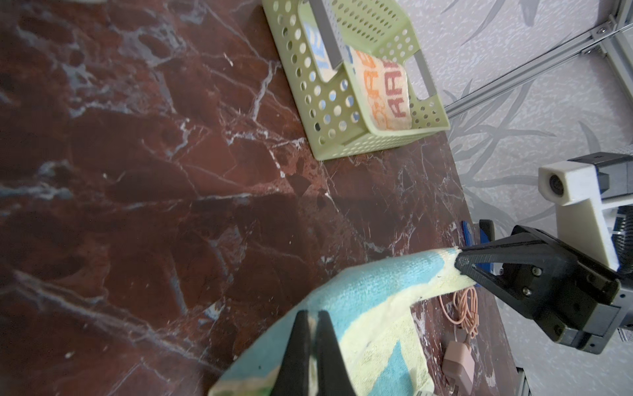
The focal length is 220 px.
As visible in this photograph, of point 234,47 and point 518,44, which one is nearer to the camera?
point 234,47

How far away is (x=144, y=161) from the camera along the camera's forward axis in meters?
0.144

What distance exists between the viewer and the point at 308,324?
8.3 cm

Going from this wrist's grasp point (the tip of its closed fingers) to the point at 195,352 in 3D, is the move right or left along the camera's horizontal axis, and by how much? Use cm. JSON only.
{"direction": "left", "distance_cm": 7.3}

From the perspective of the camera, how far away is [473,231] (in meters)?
0.601

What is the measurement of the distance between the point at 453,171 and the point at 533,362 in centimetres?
51.6

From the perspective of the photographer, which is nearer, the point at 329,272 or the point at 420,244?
the point at 329,272

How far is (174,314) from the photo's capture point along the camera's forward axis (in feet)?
0.442

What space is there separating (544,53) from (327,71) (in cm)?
72.6

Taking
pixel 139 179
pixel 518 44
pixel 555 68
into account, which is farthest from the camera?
pixel 555 68

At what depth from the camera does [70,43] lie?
5.30 inches

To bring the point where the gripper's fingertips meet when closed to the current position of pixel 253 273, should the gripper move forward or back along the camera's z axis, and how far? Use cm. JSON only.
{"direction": "forward", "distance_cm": 8.0}

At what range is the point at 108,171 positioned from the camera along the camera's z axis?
131 millimetres

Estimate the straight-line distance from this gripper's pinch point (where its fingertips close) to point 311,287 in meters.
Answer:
0.116

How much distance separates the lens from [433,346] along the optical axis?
326mm

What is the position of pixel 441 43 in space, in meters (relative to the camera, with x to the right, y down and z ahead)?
(0.285, -0.323, 0.498)

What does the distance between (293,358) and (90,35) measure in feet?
0.696

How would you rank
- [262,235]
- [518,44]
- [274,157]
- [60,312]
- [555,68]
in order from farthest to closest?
[555,68] → [518,44] → [274,157] → [262,235] → [60,312]

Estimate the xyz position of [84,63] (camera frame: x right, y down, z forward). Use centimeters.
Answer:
(-14.2, -7.7, 13.7)

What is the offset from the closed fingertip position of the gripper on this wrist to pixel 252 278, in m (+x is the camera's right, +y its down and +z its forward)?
(-0.048, 0.008, 0.078)

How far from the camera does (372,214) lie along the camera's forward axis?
0.307 meters

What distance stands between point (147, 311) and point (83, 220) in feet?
0.188

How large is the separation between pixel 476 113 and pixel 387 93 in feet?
1.653

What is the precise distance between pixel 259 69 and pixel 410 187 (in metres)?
0.323

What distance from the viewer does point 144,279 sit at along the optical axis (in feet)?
0.425

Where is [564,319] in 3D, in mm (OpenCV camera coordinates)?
(216, 99, 192)
